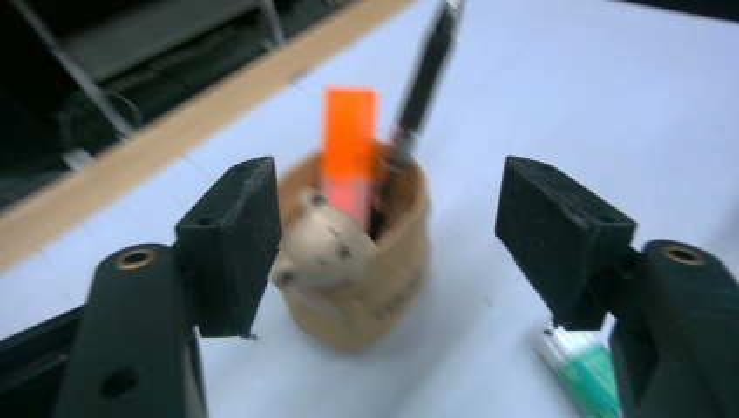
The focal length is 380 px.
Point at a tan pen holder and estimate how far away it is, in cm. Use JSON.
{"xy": [347, 312], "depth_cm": 16.2}
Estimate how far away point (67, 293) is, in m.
0.25
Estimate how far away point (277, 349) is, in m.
0.21
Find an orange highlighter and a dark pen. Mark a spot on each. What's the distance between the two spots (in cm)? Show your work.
Orange highlighter: pixel (349, 110), depth ≈ 16.5 cm
Dark pen: pixel (441, 35), depth ≈ 14.5 cm
Offset in the image plane ≈ 4.4 cm
Depth offset = 16.5 - 14.5 = 2.0 cm
Distance = sqrt(offset in the image plane^2 + depth offset^2) = sqrt(4.4^2 + 2.0^2) = 4.8 cm
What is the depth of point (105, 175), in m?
0.34
